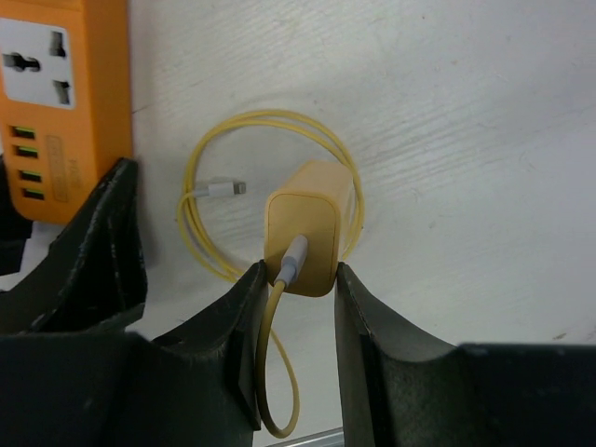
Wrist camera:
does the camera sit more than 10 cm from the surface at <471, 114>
Yes.
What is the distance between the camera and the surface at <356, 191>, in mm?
214 mm.
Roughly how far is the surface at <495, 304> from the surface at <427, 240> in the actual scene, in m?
0.069 m.
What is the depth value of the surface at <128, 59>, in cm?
18.6 cm.
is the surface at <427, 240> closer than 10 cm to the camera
No.
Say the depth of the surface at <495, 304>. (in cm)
24.3 cm.
